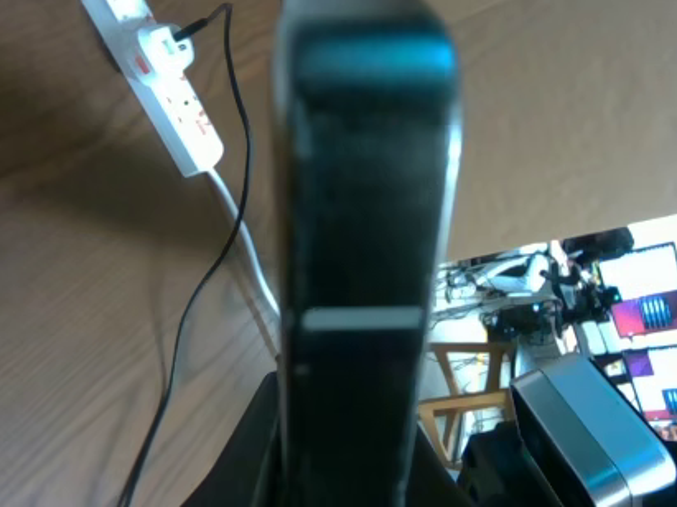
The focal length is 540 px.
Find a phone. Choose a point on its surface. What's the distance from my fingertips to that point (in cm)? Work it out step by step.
Where the fingertips would meet: pixel (337, 400), depth ≈ 9.5 cm
Phone: pixel (364, 196), depth ≈ 5.0 cm
Forward = object depth − fingertip depth = 5.0 − 9.5 = -4.5 cm
Right of the fingertips ≈ 0.3 cm
Down from the fingertips ≈ -3.5 cm
Straight-line distance = √(forward² + right² + down²) = √((-4.5)² + 0.3² + (-3.5)²) = 5.7 cm
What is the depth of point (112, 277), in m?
0.465
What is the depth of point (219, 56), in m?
0.681
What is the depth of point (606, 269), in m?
2.644
